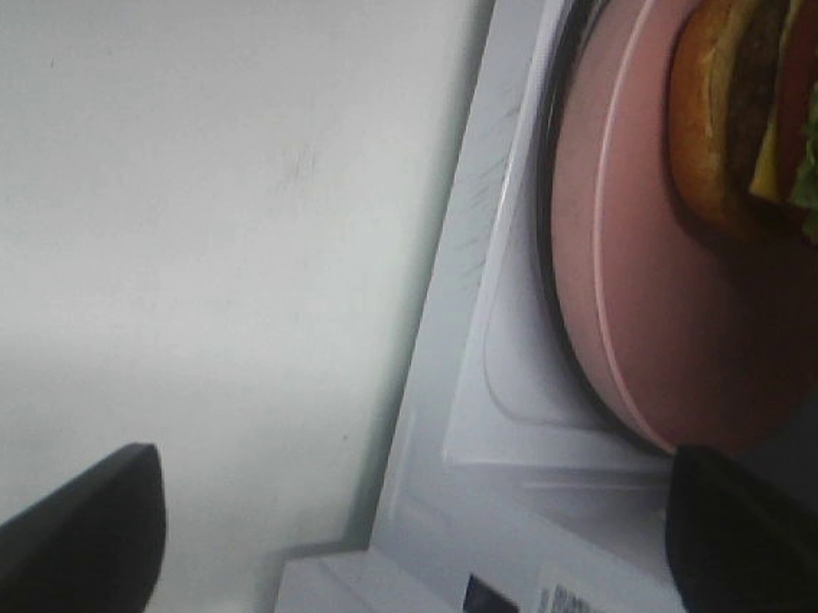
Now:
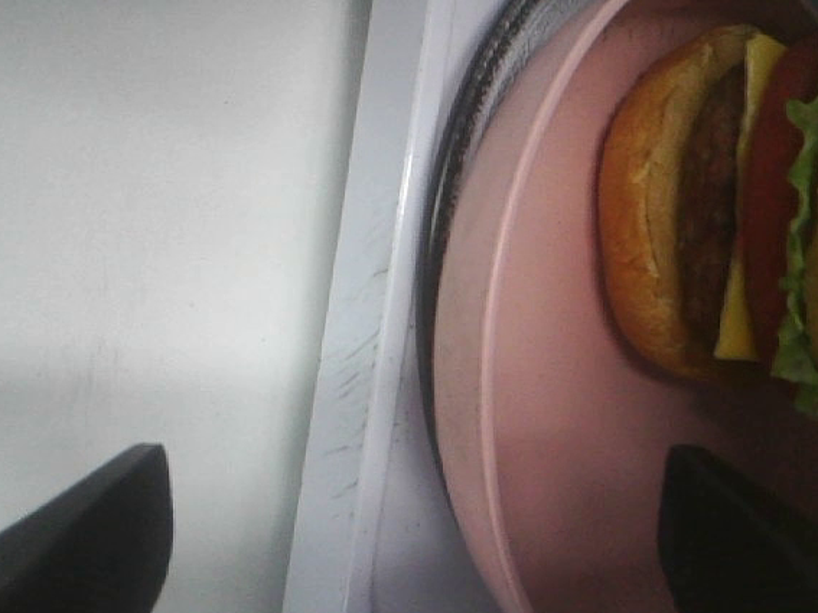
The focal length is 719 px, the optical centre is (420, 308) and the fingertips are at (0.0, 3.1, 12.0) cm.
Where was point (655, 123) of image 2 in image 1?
[721, 20]
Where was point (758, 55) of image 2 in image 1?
out of view
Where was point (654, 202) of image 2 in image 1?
[715, 78]
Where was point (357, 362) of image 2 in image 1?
[487, 179]
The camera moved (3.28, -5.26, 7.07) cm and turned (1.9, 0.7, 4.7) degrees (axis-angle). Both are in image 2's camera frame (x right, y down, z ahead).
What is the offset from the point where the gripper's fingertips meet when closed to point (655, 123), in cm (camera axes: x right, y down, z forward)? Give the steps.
Same point in image 1: (721, 20)
Lens distortion: small
Corrected for the turn = (721, 20) rotated by (-1.9, -0.7, -4.7) degrees = (684, 26)
Shift in y = 26 - 123 = -97 px
Pixels from centre = 26 - 308 = -282 px
Depth = (focal length * move down - pixels from centre * move ahead) / shift = (719 * (-5.26) - (-282) * 7.07) / (-97) = (-3781.94 - (-1993.74)) / (-97) = -1788.2 / (-97) = 18.4 cm
Right of the camera = (x - centre x) * depth / focal length = (655 - 420) * 18.4 / 719 = 6.0 cm
Down from the camera = (y - centre y) * depth / focal length = (123 - 308) * 18.4 / 719 = -4.7 cm
From the fingertips = (right, down, depth) - fingertips = (6.0, -4.7, 18.4) - (0.0, 3.1, 12.0) = (6.0, -7.8, 6.4) cm
Between the fingers? no
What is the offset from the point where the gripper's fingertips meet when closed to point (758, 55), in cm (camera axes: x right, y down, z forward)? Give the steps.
Same point in image 1: out of view, so can't triangulate
Estimated depth: about 18.4 cm
Right of the camera: about 8.5 cm
Down from the camera: about -6.4 cm
From the fingertips = (right, down, depth) - fingertips = (8.5, -6.4, 18.4) - (0.0, 3.1, 12.0) = (8.5, -9.5, 6.4) cm
Between the fingers? no
